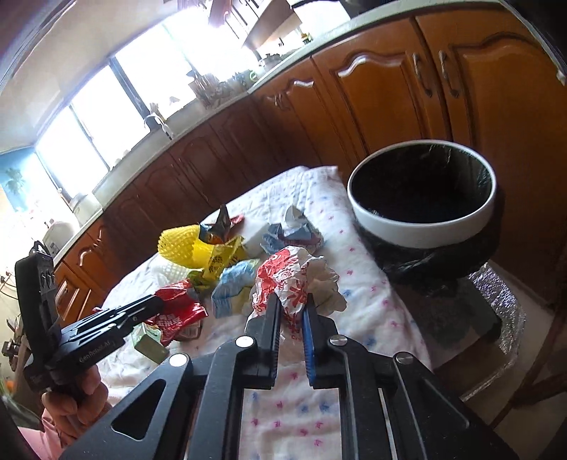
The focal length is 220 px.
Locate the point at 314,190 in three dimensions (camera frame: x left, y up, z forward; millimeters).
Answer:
(-45, 87, 354)

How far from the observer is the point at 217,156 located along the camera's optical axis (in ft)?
4.670

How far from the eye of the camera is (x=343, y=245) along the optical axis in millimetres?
236

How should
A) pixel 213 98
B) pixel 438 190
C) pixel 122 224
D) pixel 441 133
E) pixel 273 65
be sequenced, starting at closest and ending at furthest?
pixel 438 190
pixel 441 133
pixel 273 65
pixel 122 224
pixel 213 98

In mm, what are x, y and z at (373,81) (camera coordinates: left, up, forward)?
(-243, 458, 458)

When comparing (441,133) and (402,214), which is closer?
(402,214)

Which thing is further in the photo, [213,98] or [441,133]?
[213,98]

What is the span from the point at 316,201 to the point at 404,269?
17.8cm

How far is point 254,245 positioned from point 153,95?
222.3cm

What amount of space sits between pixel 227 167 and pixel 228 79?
85.7cm

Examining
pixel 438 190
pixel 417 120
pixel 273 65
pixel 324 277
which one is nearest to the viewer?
pixel 324 277

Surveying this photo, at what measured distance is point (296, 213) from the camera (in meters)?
0.252

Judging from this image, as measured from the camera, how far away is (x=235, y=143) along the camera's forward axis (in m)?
1.431

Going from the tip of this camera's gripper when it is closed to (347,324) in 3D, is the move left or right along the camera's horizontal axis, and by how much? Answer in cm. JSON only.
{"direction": "right", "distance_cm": 4.9}

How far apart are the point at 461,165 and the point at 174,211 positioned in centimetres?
166.7

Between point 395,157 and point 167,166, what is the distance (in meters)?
1.495

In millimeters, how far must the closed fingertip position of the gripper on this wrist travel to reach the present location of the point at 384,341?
86

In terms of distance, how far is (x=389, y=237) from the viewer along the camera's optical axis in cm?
20.3

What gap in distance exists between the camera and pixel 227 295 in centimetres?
20.5

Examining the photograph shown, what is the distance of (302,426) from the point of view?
0.124 m

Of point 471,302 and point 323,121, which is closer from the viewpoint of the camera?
point 471,302

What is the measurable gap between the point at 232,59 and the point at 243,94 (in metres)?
0.775

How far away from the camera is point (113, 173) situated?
5.088ft

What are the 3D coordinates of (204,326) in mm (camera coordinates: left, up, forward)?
(110, -111, 259)

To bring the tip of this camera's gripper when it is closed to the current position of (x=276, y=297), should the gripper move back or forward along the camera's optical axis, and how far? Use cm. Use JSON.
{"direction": "back", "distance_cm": 1.9}

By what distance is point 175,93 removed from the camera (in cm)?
148.0

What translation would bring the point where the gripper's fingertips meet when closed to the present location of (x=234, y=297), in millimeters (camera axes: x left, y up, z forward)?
(53, -17, 76)
